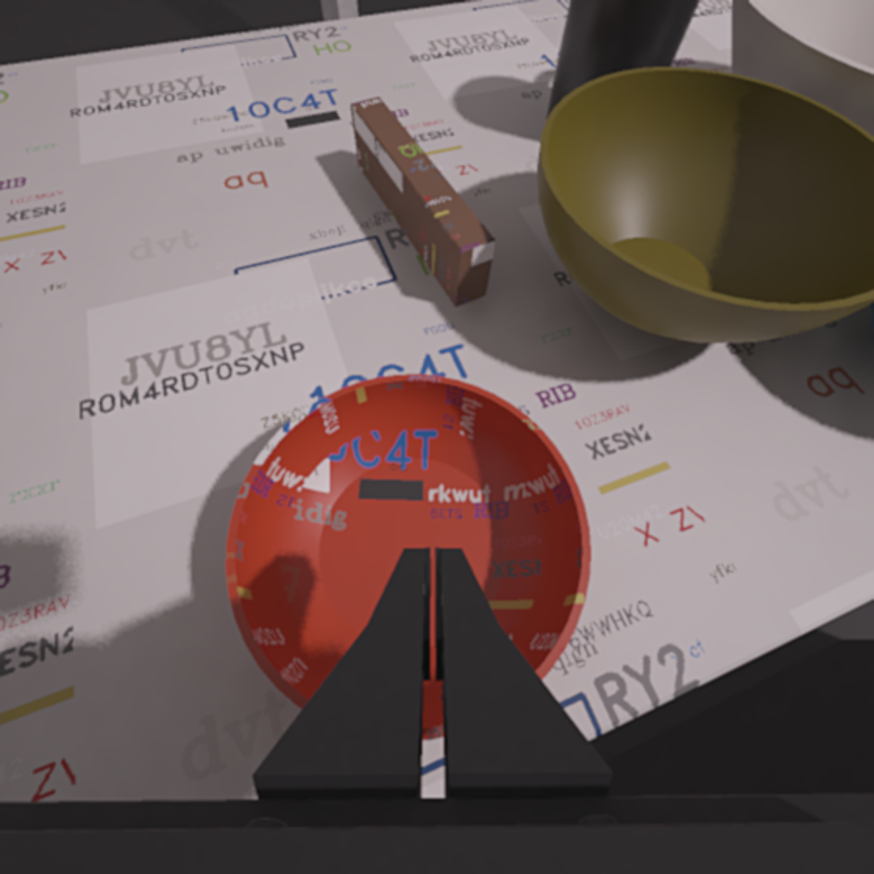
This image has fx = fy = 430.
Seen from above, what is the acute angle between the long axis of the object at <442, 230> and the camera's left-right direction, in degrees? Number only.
62
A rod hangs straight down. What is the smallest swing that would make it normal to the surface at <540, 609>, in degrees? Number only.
57
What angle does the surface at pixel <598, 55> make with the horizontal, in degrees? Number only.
89
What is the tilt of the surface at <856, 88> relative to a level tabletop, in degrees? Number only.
64
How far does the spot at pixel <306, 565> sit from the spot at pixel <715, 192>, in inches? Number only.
11.3
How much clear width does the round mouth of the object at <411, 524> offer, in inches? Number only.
4.4
